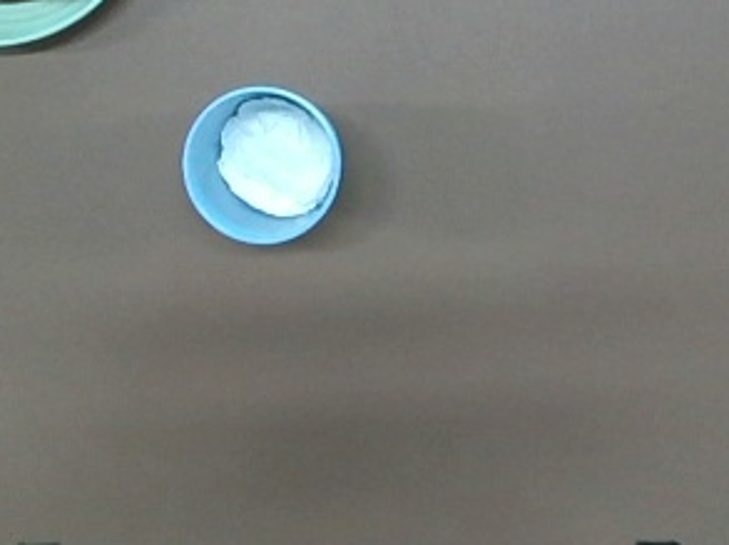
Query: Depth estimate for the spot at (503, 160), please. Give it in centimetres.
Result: Maybe 57.7 centimetres.
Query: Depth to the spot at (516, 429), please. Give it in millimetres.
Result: Around 607 millimetres.
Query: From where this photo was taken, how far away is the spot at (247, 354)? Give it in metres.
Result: Depth: 0.607 metres.
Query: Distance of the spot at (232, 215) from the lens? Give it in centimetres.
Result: Roughly 52.6 centimetres from the viewpoint.
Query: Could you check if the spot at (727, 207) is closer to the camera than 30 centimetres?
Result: No.
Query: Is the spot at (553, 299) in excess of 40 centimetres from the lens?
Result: Yes.
